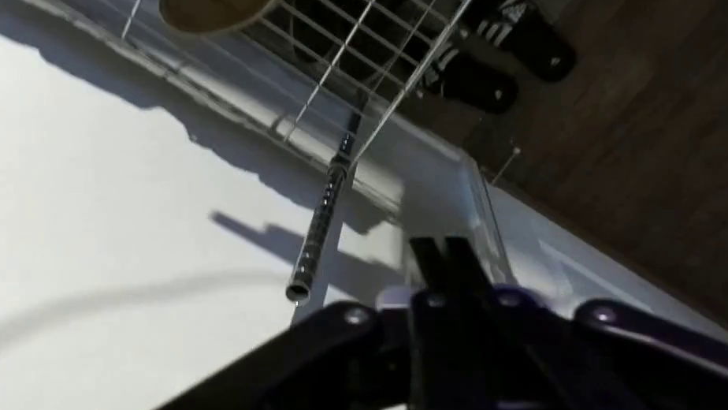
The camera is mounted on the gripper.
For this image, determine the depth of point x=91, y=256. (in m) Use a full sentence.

From the lens, point x=91, y=256 is about 0.479 metres away.

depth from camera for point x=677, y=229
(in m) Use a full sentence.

Along the camera's viewing axis, point x=677, y=229 is 1.477 metres out.

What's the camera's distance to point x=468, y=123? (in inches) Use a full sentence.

Looking through the camera, point x=468, y=123 is about 54.9 inches away.

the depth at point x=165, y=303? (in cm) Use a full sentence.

Along the camera's viewing axis, point x=165, y=303 is 48.5 centimetres out.

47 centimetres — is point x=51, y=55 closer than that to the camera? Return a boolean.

False

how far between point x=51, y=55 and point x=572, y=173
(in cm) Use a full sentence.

The straight-line distance between point x=51, y=55 and point x=572, y=173 is 115.6 centimetres.

